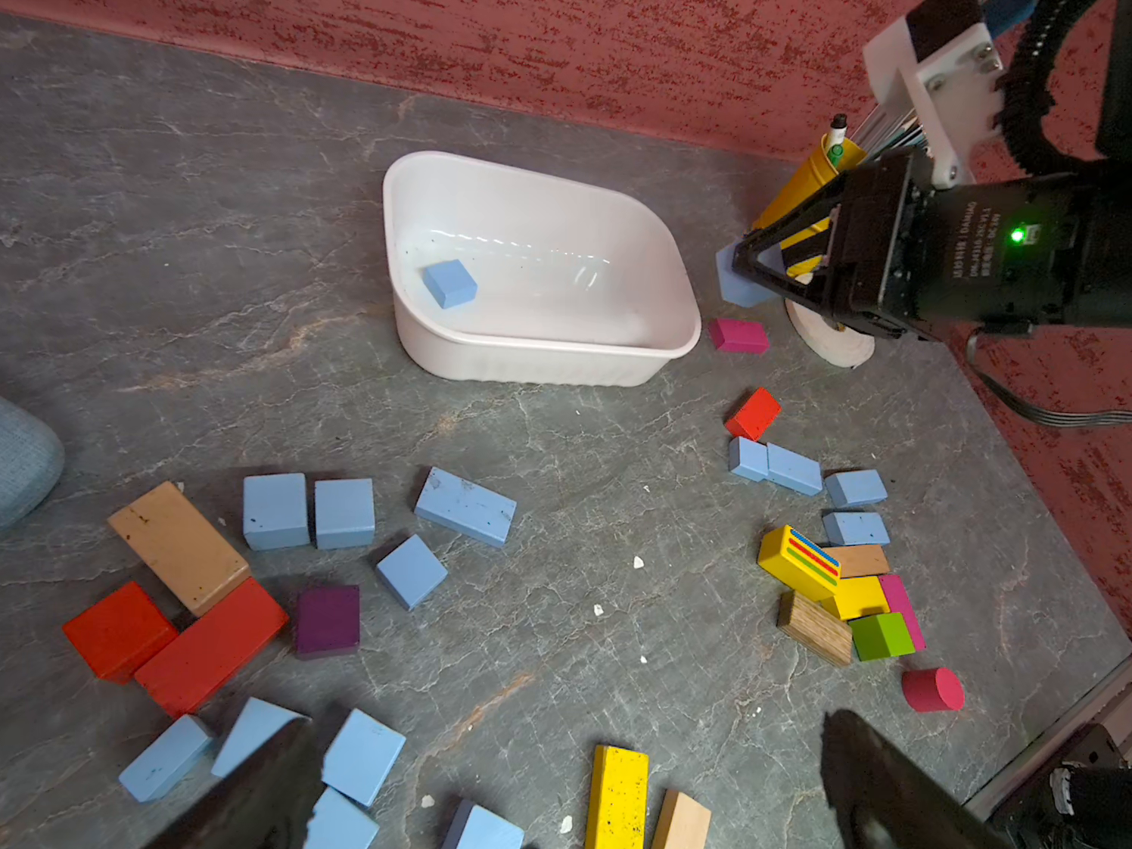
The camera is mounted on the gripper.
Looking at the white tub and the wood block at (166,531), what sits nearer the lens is the wood block.
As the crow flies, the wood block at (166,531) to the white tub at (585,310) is 338 millimetres.
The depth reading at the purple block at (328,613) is 261 millimetres.
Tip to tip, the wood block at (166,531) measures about 62 millimetres.
